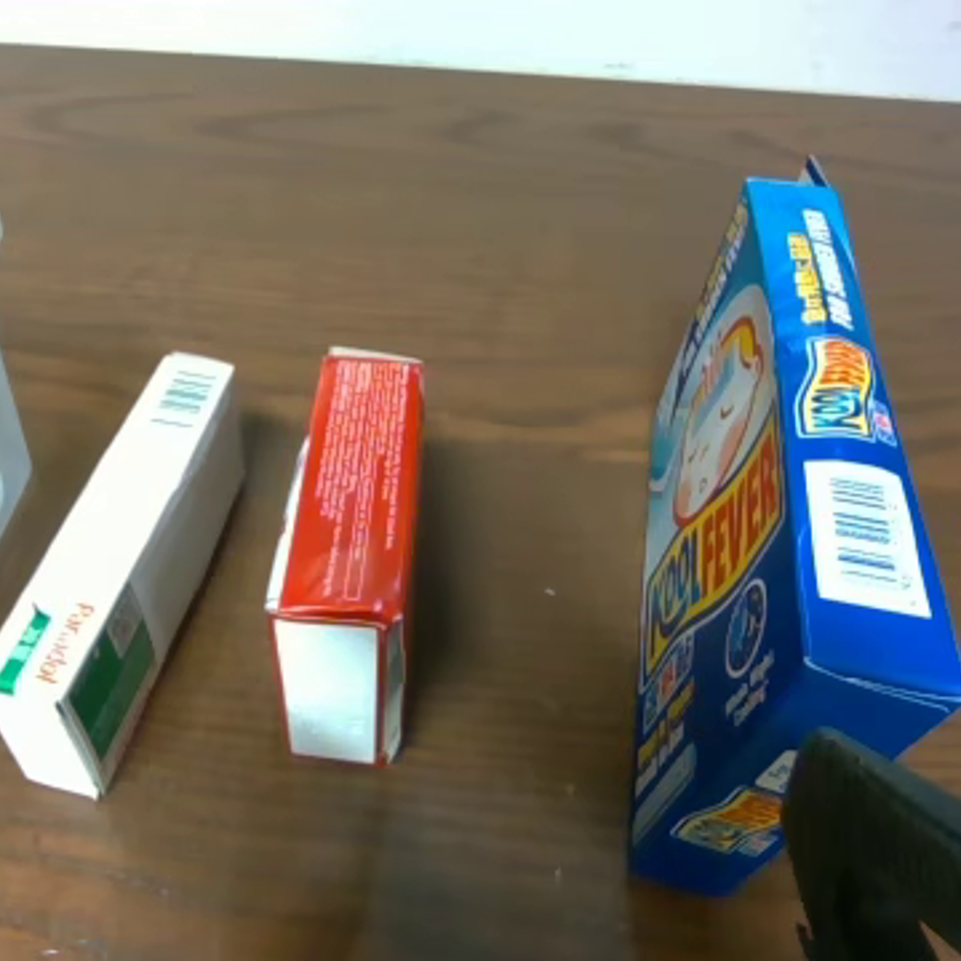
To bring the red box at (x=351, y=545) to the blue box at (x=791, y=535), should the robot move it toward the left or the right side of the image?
right
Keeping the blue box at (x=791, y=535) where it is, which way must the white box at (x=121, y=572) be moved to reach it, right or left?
right
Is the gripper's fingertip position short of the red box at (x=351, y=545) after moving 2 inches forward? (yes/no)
yes
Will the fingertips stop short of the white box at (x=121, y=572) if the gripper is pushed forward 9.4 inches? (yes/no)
no
